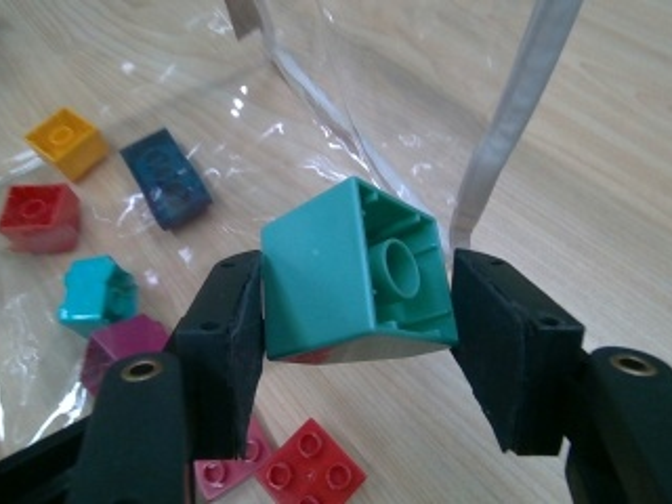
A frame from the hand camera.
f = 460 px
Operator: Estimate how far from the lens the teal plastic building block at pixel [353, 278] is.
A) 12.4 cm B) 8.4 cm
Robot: B)
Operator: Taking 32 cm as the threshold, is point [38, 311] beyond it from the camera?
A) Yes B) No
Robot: B)
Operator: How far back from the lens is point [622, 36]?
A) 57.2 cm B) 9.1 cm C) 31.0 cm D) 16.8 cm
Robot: C)
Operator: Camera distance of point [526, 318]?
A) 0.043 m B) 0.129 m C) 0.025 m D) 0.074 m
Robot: D)
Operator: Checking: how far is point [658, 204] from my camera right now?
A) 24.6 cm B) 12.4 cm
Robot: A)
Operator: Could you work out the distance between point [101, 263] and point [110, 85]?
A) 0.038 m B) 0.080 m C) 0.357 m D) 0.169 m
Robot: D)
